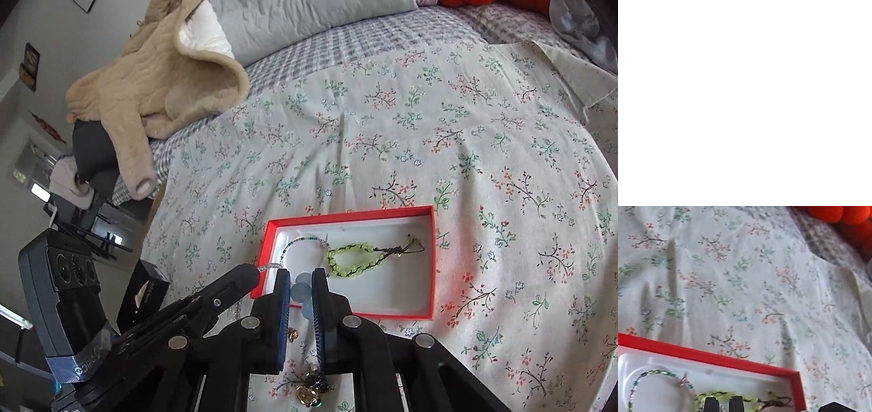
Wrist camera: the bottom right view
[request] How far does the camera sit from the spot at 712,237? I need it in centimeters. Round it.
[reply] 42 cm
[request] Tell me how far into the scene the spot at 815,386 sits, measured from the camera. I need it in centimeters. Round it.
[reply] 34 cm
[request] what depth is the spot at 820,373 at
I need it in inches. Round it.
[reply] 14 in
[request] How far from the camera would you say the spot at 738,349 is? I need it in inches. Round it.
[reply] 12 in
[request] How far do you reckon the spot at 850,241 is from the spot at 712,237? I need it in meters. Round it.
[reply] 0.59 m
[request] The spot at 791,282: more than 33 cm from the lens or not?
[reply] Yes
